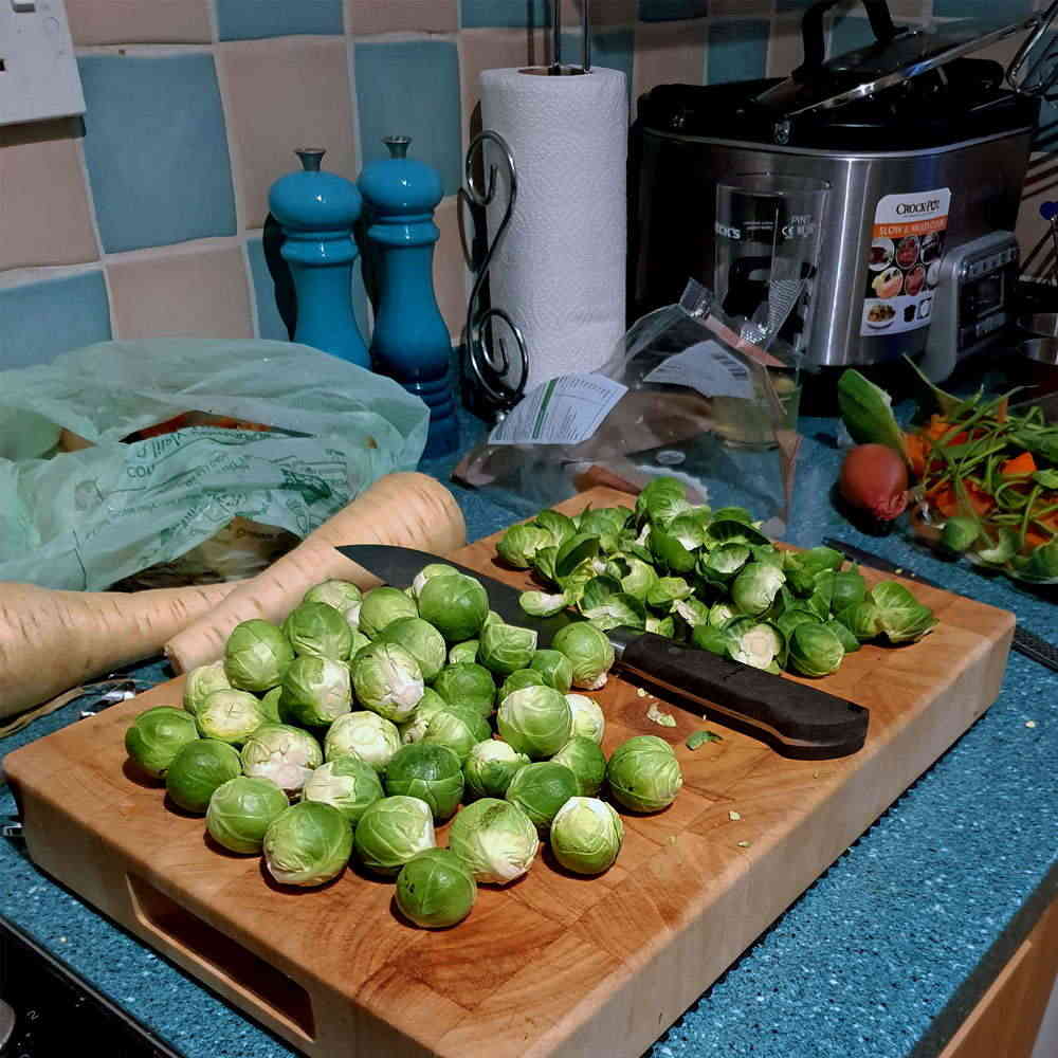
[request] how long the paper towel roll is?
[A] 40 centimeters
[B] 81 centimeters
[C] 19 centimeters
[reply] [C] 19 centimeters
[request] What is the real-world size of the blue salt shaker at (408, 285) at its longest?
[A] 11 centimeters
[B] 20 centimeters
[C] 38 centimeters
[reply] [B] 20 centimeters
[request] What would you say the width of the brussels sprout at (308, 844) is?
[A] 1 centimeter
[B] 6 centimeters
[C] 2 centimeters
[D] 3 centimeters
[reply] [D] 3 centimeters
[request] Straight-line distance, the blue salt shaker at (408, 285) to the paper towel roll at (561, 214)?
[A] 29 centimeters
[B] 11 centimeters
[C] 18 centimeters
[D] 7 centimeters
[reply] [B] 11 centimeters
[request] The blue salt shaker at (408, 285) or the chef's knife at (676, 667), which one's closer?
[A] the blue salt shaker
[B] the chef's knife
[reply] [B] the chef's knife
